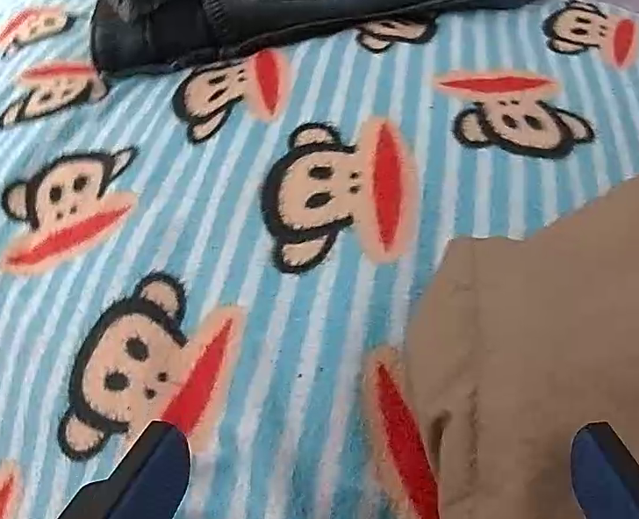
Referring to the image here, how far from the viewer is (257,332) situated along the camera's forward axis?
0.197 metres

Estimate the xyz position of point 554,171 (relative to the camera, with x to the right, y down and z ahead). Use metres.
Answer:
(0.106, -0.041, 0.227)

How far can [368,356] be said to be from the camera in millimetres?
187

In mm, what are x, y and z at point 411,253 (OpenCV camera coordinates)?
(36, -2, 209)

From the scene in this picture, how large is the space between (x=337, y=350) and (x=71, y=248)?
13.4 cm

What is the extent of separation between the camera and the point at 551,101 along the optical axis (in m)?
0.260

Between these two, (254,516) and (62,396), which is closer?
(254,516)

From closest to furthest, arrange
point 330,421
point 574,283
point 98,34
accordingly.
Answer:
1. point 574,283
2. point 330,421
3. point 98,34

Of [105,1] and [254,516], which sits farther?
[105,1]

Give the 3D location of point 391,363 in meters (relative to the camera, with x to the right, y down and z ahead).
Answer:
(0.025, 0.036, 0.185)

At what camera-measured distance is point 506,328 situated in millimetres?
145

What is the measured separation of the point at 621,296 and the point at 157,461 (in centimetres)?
13.5

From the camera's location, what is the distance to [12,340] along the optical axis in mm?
207

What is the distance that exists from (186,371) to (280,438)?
0.145 feet

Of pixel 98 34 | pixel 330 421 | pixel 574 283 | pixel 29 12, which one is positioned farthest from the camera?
pixel 29 12

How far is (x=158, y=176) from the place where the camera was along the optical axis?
252 millimetres

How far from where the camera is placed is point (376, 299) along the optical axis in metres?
0.200

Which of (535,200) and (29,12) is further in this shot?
(29,12)

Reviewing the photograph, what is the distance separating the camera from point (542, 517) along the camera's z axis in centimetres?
11.2

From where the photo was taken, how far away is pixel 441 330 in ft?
0.508

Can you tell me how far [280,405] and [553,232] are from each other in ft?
0.373

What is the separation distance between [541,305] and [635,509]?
0.083m

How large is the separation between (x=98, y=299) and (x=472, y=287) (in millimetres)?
149
